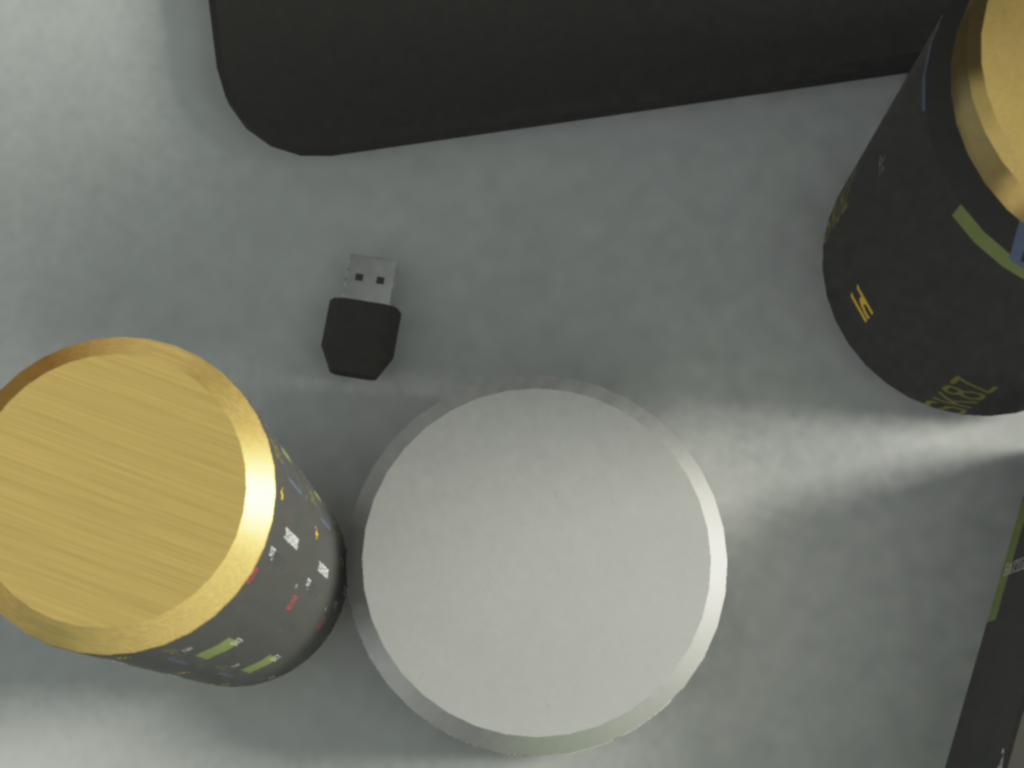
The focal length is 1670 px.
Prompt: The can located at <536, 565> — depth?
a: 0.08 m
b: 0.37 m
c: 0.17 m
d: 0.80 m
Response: b: 0.37 m

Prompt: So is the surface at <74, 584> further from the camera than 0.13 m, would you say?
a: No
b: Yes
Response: b: Yes

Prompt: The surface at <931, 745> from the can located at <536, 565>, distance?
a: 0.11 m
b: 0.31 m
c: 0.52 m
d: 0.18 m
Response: a: 0.11 m

